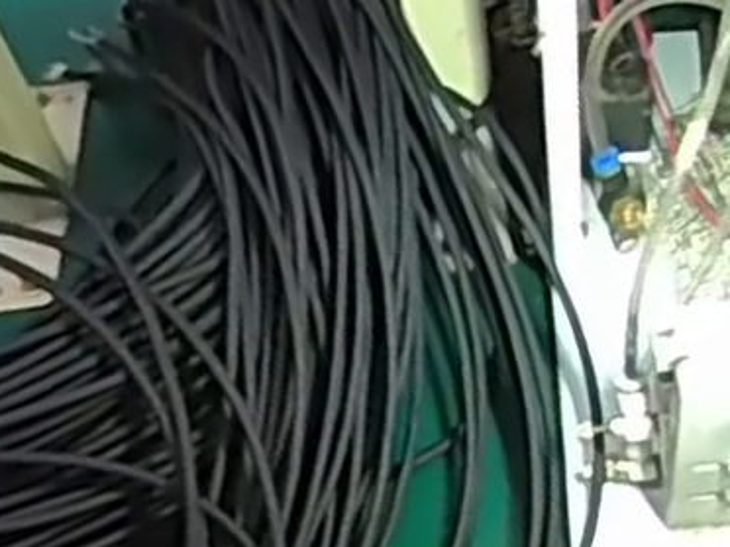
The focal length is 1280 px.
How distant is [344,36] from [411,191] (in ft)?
0.21

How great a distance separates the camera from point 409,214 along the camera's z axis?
46.9cm

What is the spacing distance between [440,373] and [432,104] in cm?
9.9

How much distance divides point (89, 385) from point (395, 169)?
136 millimetres

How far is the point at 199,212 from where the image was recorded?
447 millimetres

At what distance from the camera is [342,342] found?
0.43 meters

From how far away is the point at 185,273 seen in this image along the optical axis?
0.43m

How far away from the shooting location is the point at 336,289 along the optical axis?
1.425 feet

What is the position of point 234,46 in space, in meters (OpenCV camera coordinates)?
(-0.044, -0.080, 0.476)

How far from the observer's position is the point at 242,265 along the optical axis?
16.61 inches

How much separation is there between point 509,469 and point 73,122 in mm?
276

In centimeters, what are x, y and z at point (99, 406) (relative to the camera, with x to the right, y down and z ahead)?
(-7.5, 4.0, 39.4)

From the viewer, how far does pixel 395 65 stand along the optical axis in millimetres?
481

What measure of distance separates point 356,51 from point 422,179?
5.2 centimetres

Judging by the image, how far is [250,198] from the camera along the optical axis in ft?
1.42

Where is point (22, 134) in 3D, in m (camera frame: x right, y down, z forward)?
(-0.129, -0.053, 0.537)

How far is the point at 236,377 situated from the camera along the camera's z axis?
1.335 ft
